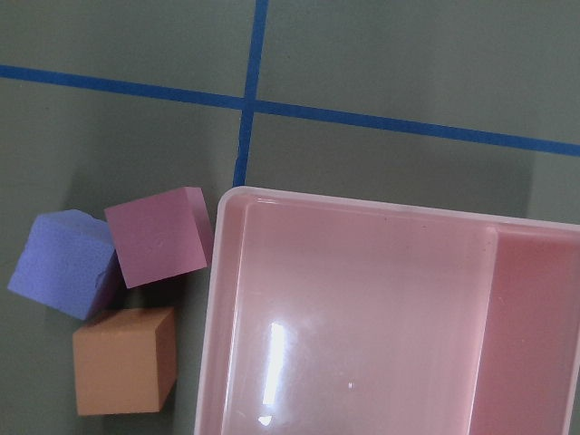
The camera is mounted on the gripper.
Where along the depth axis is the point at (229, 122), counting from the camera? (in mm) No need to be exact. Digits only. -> 356
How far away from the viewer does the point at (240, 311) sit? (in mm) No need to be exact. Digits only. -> 366
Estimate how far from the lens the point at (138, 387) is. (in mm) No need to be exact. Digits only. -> 310
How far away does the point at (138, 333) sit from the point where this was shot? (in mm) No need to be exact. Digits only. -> 308
